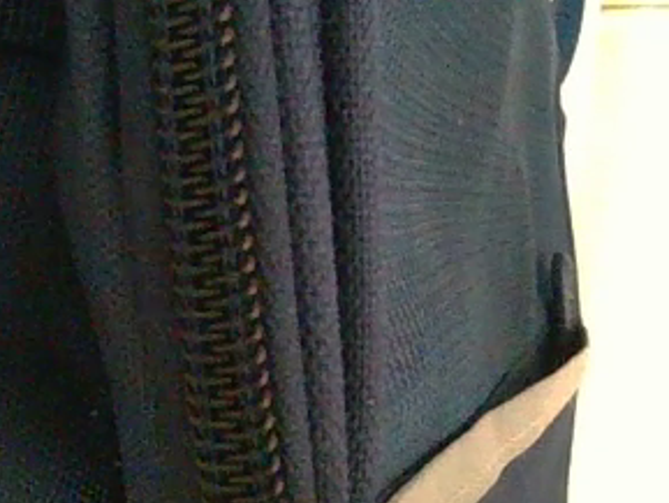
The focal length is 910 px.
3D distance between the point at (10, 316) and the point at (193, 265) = 3 cm
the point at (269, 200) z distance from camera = 6 cm
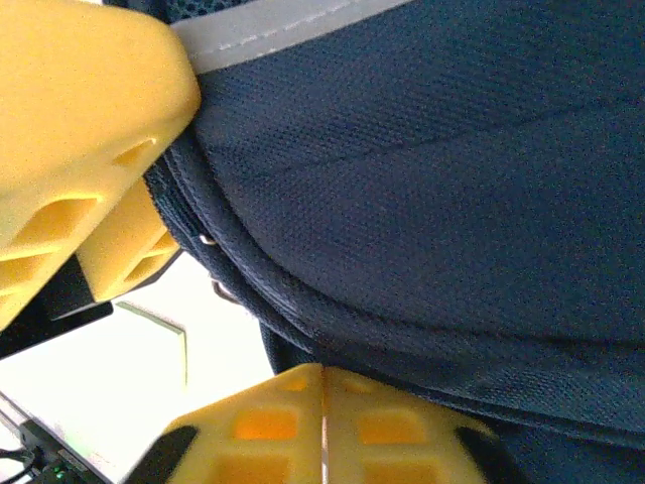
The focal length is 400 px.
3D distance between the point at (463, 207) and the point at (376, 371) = 4 cm
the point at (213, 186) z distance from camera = 8 cm
